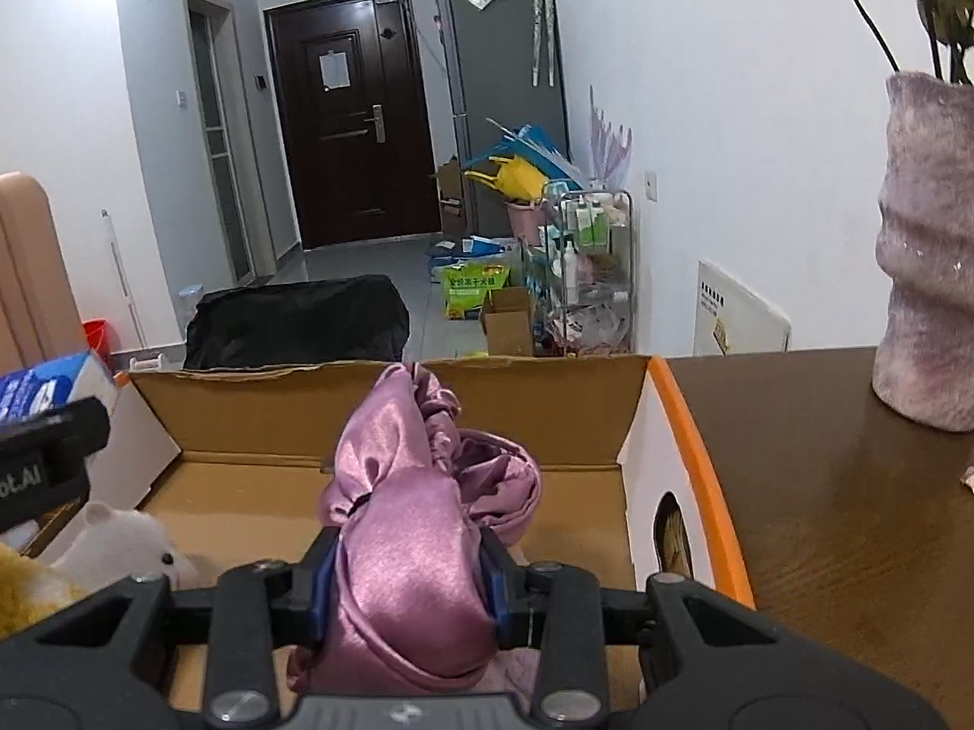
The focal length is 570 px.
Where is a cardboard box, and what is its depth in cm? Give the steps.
Pixel: (505, 317)
Edges: (481, 322), (532, 321)
Apparent size = √((532 − 481)² + (322 − 321)²) = 51 px
True size ≈ 17.9 cm
Distance from the camera = focal length × true size ÷ apparent size = 570 × 17.9 ÷ 51 = 200.1 cm
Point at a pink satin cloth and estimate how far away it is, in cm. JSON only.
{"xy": [413, 491], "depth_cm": 12.1}
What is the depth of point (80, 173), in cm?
216.9
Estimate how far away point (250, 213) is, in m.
3.541
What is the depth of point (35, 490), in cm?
10.9
